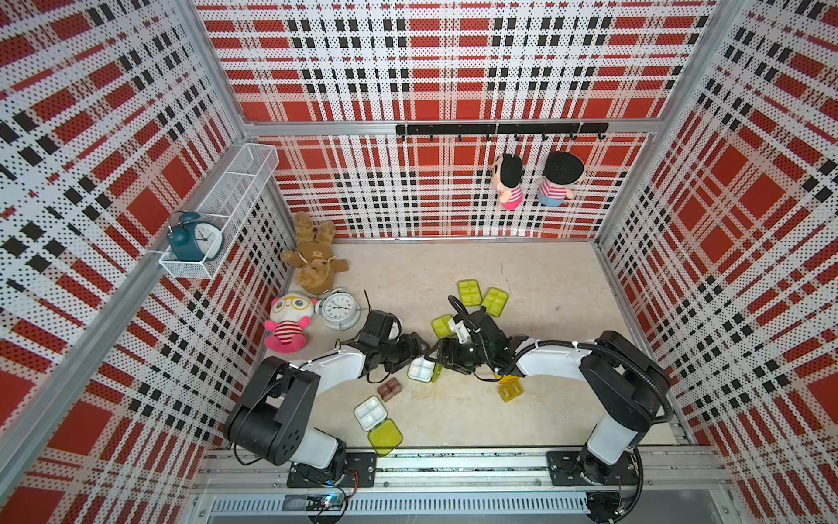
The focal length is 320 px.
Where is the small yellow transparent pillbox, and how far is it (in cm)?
(508, 392), 84.7 cm
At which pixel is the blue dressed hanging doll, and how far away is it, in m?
(562, 169), 0.939 m
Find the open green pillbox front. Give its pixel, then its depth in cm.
(384, 438), 80.4 cm
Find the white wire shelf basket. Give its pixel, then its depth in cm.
(224, 208), 78.8 cm
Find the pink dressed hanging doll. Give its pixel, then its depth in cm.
(507, 175), 96.3 cm
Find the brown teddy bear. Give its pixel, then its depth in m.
(314, 259), 1.051 m
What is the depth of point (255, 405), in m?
0.454
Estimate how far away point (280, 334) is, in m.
0.914
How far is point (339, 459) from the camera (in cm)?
66.3
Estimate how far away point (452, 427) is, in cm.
81.7
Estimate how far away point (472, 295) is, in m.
1.057
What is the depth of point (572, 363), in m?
0.526
